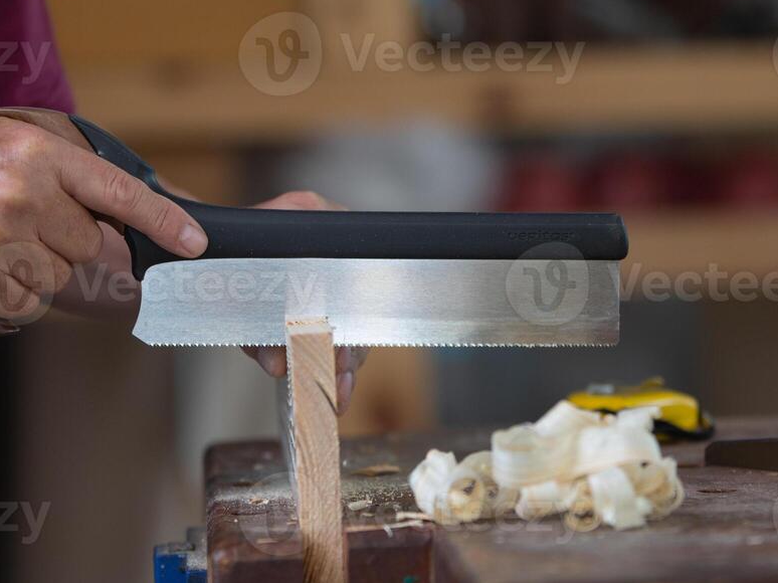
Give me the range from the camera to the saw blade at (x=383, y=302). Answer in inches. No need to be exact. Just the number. 42
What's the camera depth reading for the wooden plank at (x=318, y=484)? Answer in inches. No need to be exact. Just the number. 38
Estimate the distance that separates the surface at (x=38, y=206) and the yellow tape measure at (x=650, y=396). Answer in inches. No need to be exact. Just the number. 16
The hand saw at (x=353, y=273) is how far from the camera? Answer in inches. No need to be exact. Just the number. 42
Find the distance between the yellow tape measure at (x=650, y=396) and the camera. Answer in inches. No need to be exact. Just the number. 48
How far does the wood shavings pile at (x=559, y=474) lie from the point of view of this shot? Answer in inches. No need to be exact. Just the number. 38
